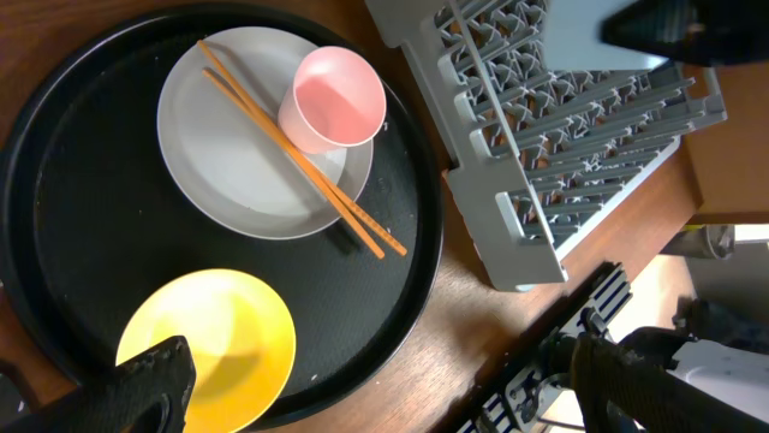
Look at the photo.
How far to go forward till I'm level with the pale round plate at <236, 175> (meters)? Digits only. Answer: 0.249
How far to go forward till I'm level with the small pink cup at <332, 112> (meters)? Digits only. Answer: 0.281
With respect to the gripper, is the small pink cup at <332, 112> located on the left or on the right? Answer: left
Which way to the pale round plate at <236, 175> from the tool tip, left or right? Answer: left
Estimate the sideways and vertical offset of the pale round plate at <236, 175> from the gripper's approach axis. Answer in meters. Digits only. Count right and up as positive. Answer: -0.129, -0.044
